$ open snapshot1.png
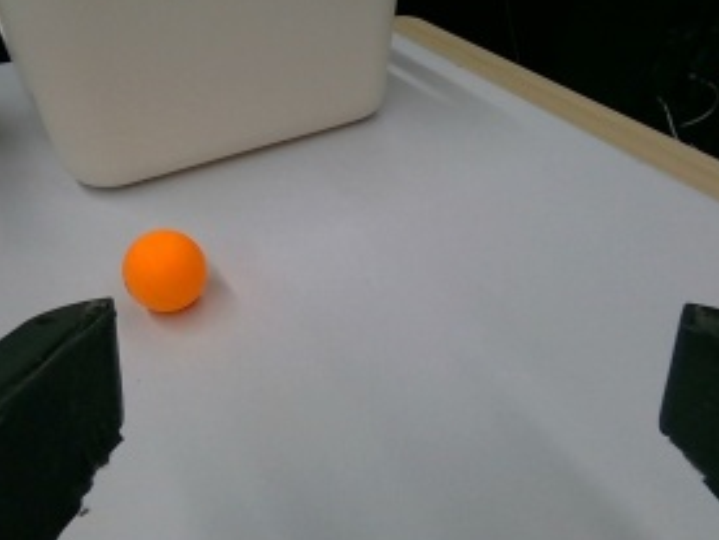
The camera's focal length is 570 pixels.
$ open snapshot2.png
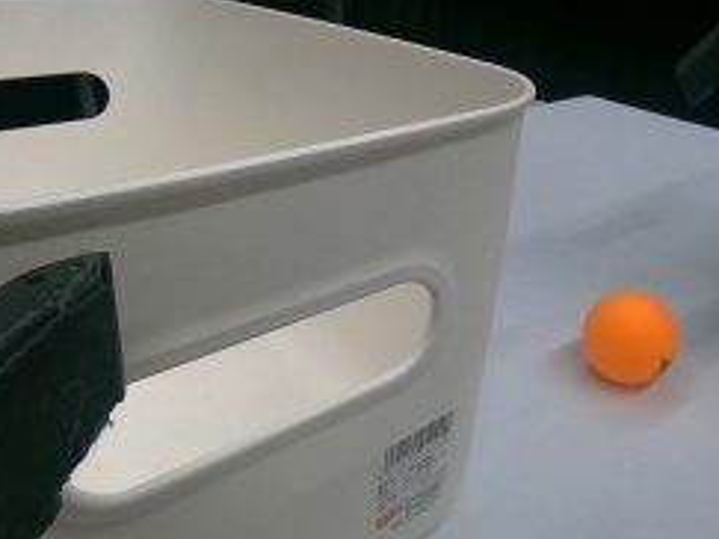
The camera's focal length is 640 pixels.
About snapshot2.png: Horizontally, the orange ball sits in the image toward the right.
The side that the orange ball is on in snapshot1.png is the left.
